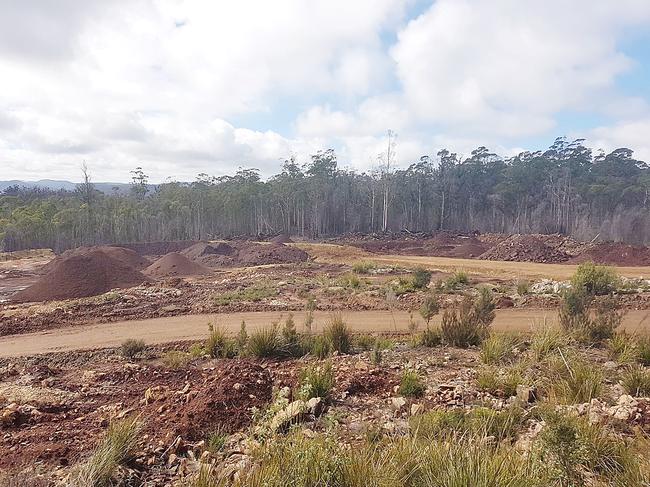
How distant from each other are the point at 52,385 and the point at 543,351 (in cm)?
923

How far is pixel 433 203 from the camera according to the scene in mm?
71312

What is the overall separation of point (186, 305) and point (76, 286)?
34.1 ft

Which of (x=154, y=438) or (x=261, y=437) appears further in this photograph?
(x=154, y=438)

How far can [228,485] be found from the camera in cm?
355

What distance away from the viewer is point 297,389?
6523 millimetres

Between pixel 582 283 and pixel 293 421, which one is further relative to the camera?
pixel 582 283

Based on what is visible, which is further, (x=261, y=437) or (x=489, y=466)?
(x=261, y=437)

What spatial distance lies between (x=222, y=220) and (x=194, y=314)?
178ft

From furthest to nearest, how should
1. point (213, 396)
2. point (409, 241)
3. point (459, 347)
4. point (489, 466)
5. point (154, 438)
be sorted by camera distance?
point (409, 241) → point (459, 347) → point (213, 396) → point (154, 438) → point (489, 466)

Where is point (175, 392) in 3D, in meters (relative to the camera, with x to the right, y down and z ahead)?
(-2.35, 2.35, 7.03)

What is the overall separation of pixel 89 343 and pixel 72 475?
10.7 meters

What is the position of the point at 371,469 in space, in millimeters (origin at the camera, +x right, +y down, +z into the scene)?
(367, 1784, 3521)

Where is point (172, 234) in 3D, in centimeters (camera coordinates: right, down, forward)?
(-2247, -133, 6575)

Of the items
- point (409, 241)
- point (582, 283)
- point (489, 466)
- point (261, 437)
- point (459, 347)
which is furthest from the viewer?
point (409, 241)

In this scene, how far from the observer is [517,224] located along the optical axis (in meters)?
62.2

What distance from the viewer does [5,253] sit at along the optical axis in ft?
167

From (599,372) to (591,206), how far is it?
63.4 meters

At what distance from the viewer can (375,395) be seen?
6688mm

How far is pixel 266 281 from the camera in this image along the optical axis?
79.2 feet

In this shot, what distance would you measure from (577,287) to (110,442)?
44.9 feet

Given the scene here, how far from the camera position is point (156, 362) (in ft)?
35.5

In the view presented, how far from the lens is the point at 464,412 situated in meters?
5.15
